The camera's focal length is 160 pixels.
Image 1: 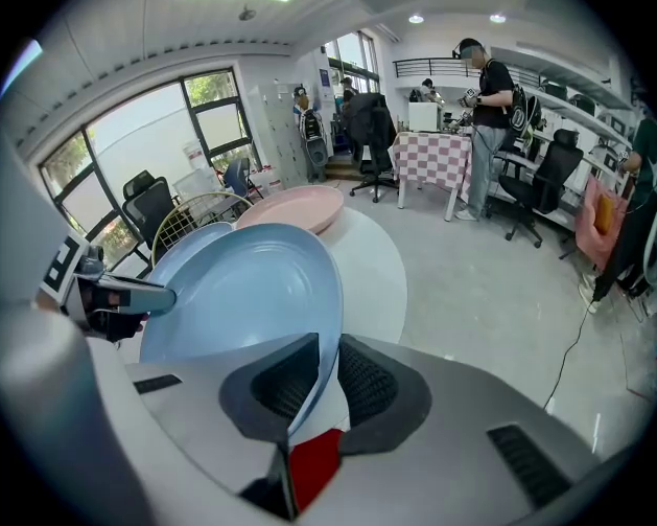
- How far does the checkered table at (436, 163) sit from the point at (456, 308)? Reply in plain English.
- The straight-line distance between the point at (456, 308) and the checkered table at (436, 163) is 44.1 inches.
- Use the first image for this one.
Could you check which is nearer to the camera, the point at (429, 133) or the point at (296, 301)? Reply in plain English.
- The point at (429, 133) and the point at (296, 301) differ in depth, and the closer of them is the point at (296, 301).
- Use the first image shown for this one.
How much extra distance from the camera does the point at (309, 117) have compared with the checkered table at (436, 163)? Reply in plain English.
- The difference in camera distance, the point at (309, 117) minus the checkered table at (436, 163), is 30.9 inches.
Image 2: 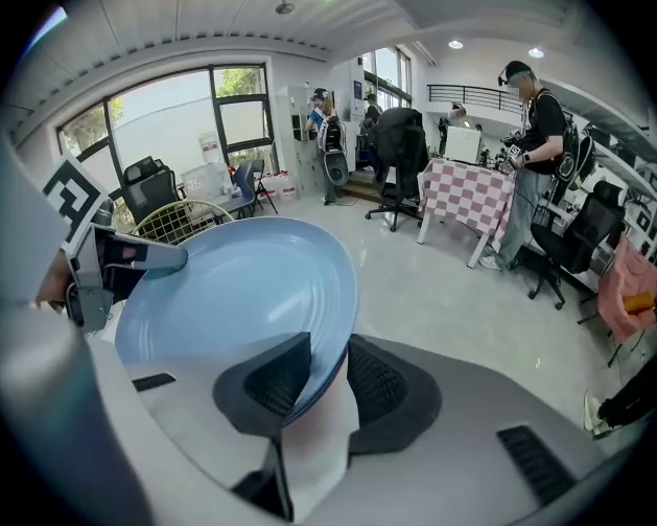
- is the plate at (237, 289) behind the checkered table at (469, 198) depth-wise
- no
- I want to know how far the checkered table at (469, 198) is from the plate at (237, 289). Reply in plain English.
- The checkered table at (469, 198) and the plate at (237, 289) are 54.0 inches apart.
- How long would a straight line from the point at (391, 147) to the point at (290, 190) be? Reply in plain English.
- In the real scene, the point at (391, 147) and the point at (290, 190) are separated by 68.6 inches, point to point.
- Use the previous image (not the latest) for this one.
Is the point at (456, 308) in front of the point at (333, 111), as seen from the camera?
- yes
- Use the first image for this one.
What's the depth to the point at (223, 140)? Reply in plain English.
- From the lens, the point at (223, 140) is about 81.2 inches away.
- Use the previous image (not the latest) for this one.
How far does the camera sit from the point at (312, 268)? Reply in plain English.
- From the lens, the point at (312, 268) is about 5.7 inches away.
